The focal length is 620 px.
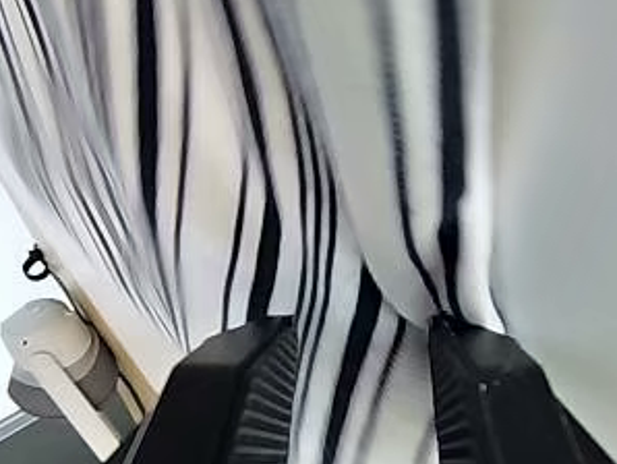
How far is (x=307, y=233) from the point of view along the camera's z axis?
0.108 metres

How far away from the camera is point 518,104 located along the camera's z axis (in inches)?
2.73

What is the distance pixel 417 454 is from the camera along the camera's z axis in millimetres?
107

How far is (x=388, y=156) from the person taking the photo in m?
0.083

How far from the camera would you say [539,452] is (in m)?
0.059

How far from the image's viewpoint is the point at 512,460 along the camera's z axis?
0.189ft

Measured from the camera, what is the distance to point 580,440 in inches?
2.37

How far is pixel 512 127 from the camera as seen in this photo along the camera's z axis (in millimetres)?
71
